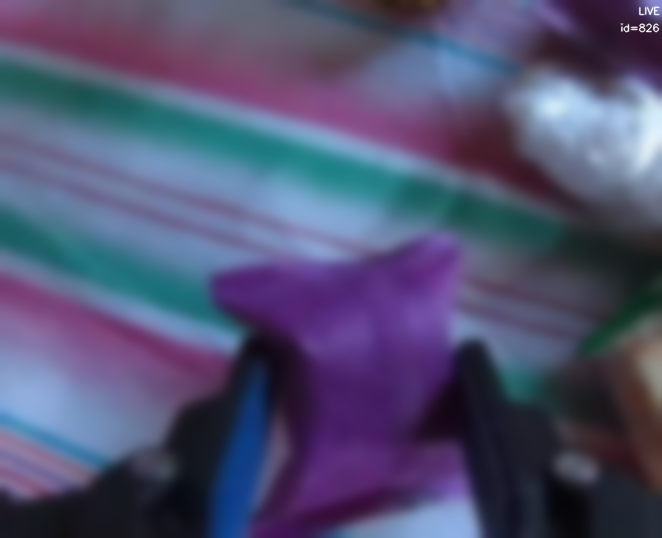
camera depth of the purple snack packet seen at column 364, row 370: 108 millimeters
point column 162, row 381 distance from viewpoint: 153 millimeters
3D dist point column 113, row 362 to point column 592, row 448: 138 millimeters
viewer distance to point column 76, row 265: 157 millimeters
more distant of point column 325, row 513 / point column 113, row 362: point column 113, row 362
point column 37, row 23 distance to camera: 169 millimeters
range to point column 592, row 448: 155 millimeters
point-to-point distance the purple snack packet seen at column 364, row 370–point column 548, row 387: 76 millimeters
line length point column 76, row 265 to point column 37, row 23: 87 millimeters
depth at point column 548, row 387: 158 millimeters
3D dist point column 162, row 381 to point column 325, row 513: 63 millimeters
